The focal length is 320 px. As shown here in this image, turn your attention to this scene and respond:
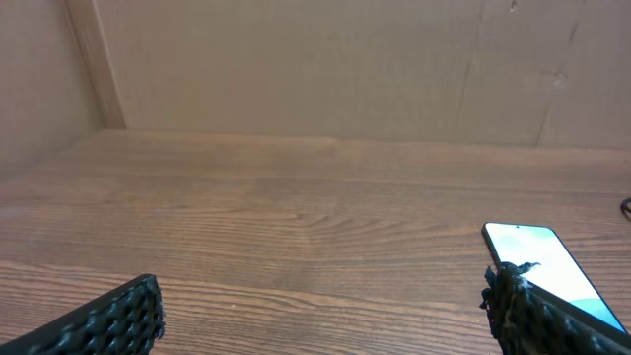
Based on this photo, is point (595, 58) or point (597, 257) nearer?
point (597, 257)

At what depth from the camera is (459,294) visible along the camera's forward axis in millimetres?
294

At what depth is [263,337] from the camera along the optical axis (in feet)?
0.851

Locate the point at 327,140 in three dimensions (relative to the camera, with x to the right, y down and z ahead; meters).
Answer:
(0.021, -0.071, 0.603)

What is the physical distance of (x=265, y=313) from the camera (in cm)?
28.0

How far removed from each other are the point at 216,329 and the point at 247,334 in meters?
0.028

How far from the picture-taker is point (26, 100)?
1.775 feet

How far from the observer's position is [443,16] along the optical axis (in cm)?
50.3

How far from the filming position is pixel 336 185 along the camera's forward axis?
46.4cm

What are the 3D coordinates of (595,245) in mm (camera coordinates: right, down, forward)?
(305, 73, 346)

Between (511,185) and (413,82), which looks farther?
(413,82)

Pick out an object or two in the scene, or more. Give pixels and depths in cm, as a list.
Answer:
- phone (547, 258): 31.9 cm

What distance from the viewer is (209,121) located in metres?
0.645

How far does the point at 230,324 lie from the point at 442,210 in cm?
28.3

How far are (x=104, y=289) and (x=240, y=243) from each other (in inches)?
5.30

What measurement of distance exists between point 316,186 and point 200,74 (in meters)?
0.331

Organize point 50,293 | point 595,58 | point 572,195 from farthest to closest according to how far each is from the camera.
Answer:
point 595,58, point 572,195, point 50,293

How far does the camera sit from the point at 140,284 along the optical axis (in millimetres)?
83
